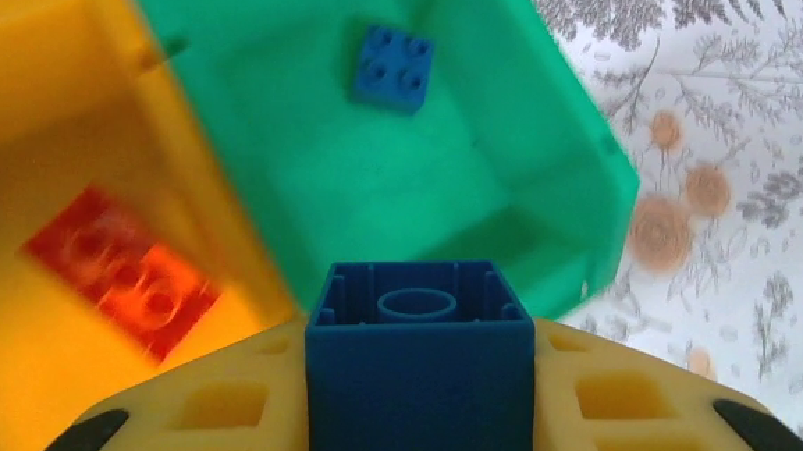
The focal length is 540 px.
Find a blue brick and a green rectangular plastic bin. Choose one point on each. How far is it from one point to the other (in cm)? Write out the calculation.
Blue brick: pixel (420, 347), depth ≈ 7.5 cm
Green rectangular plastic bin: pixel (510, 173), depth ≈ 24.4 cm
Gap across the image ≈ 4.7 cm
Depth gap = 24.4 − 7.5 = 16.9 cm
Total distance = √(gap across the image² + depth gap²) = √(4.7² + 16.9²) = 17.5 cm
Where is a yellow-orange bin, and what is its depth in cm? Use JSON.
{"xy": [71, 100], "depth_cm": 20.3}
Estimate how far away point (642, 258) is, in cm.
26.9
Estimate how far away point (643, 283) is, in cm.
26.6
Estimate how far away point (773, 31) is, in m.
0.326
